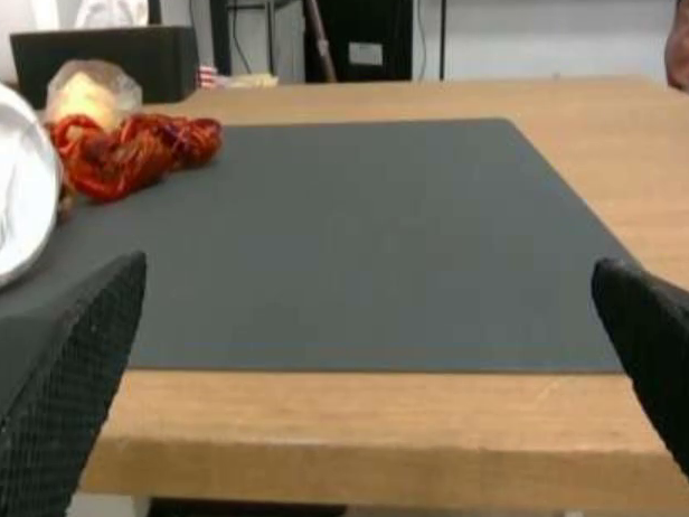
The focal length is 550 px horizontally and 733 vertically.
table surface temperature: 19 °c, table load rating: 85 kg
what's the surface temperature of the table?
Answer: 19 °c
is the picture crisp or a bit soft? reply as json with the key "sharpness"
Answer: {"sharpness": "a bit soft"}
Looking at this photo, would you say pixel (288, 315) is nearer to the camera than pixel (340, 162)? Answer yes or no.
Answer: yes
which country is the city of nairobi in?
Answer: kenya
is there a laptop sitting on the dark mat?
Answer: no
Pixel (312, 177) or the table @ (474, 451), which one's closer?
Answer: the table @ (474, 451)
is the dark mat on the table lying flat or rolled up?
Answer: lying flat
